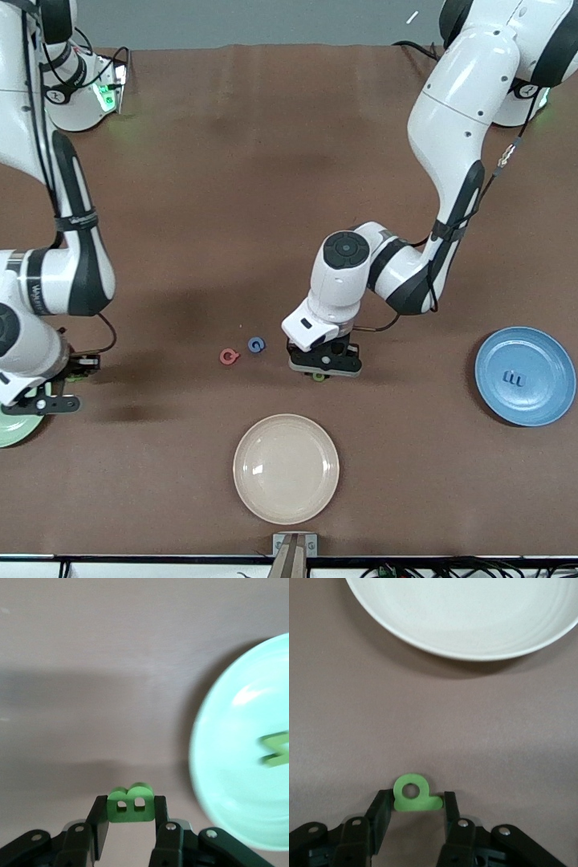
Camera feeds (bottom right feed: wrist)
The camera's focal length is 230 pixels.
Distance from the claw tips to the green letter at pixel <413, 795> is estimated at 15 mm.
